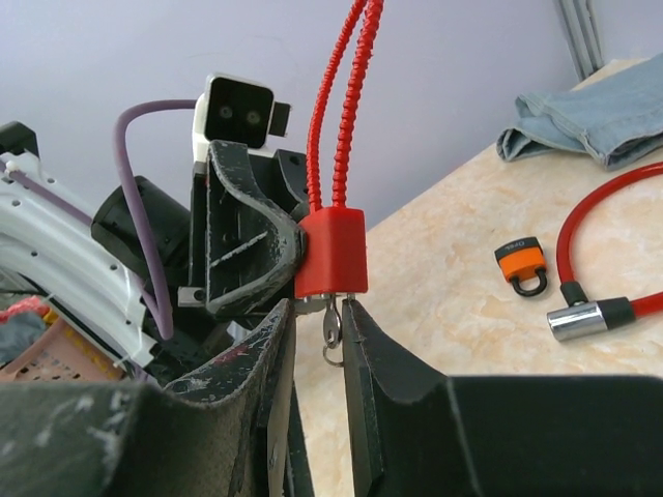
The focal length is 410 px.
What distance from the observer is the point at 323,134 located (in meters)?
0.698

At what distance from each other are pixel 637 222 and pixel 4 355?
93.6cm

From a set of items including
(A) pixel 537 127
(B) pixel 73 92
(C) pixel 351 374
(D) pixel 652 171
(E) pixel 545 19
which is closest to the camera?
(C) pixel 351 374

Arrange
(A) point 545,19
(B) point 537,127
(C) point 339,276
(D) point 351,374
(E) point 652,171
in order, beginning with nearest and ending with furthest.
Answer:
(D) point 351,374
(C) point 339,276
(E) point 652,171
(B) point 537,127
(A) point 545,19

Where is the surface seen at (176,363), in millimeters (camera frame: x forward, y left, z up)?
(414, 159, -115)

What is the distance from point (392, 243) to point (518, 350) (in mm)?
299

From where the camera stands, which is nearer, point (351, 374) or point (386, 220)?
point (351, 374)

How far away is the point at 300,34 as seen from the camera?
0.634m

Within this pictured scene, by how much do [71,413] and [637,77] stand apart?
2.367ft

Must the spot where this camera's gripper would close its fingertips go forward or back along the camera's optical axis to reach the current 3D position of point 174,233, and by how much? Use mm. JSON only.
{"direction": "forward", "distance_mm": 143}

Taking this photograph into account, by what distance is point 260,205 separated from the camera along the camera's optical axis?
0.597ft

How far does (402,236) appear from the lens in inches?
24.91

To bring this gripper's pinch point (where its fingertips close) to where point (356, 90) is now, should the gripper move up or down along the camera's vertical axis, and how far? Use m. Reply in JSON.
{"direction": "up", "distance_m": 0.077}

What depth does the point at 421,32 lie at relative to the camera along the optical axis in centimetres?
66.7

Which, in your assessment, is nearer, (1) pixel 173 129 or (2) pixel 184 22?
(2) pixel 184 22

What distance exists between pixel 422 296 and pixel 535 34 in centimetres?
54.3

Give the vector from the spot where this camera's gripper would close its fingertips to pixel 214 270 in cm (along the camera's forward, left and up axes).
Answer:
(5.7, 5.5, 1.1)

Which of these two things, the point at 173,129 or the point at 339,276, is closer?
the point at 339,276

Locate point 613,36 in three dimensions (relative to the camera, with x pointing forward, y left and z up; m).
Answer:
(0.673, -0.473, 0.361)

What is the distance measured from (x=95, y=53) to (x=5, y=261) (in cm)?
36.3

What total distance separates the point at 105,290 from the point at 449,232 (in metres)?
0.429

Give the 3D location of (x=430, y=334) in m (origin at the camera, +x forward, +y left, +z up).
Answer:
(0.440, -0.108, -0.090)

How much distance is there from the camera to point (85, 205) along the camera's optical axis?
1.183 feet

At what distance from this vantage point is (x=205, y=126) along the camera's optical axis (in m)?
0.256

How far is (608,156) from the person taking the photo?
45.5 cm

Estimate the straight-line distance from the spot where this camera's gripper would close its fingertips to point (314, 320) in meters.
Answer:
0.452

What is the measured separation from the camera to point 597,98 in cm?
54.2
